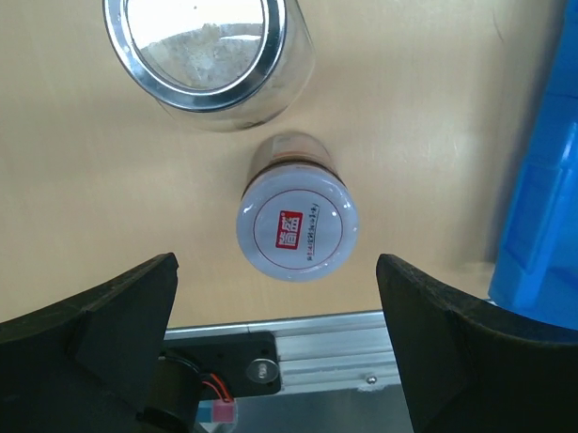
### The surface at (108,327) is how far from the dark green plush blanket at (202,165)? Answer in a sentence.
I don't see any dark green plush blanket in this image.

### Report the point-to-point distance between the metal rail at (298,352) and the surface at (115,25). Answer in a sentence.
The actual distance between the metal rail at (298,352) and the surface at (115,25) is close to 294 millimeters.

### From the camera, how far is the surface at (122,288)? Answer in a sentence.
The camera sees the surface at (122,288) at a depth of 107 millimeters.

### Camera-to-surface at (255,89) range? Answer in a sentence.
The distance from the camera to the surface at (255,89) is 148 millimeters.

